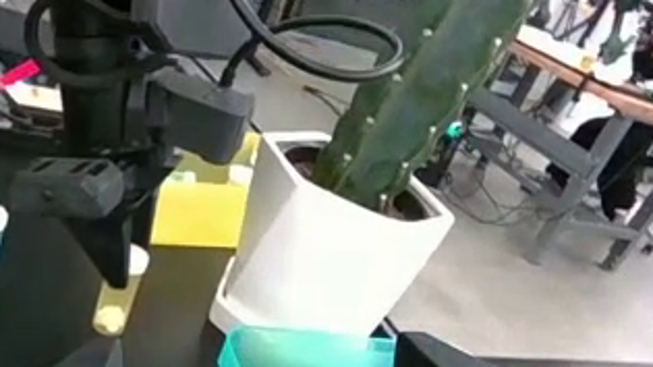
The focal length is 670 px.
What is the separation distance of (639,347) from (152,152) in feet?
9.41

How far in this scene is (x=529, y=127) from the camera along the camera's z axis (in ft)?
11.10

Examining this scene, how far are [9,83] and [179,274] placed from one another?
12.14 inches

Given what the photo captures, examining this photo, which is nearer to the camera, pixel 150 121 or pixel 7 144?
pixel 150 121

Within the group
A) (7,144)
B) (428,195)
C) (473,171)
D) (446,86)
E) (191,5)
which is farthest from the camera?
(473,171)

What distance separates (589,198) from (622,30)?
2.728 feet

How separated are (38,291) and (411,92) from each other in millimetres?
277

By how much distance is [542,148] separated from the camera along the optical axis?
330.7 centimetres

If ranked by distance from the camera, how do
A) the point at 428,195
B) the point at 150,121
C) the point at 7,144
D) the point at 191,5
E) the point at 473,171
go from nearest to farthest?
the point at 191,5, the point at 150,121, the point at 428,195, the point at 7,144, the point at 473,171

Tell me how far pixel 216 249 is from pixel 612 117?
9.303ft

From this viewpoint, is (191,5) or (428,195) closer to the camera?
(191,5)

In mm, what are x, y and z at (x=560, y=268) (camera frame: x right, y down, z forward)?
(1044, 396, 3269)

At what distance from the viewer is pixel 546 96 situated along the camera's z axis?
373.6cm

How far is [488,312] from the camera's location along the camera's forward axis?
8.537ft

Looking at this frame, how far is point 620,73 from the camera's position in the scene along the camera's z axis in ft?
11.03

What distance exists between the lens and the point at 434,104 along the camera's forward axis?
43.3 centimetres

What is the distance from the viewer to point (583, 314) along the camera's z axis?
9.541 feet

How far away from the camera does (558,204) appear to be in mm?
3208

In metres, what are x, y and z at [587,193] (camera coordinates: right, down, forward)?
(1.112, 0.056, 3.177)

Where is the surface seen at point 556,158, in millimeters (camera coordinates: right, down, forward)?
(998, -99, 3239)

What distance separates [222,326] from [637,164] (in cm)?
316.5

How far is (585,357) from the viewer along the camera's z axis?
100.75 inches

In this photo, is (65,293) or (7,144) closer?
(65,293)
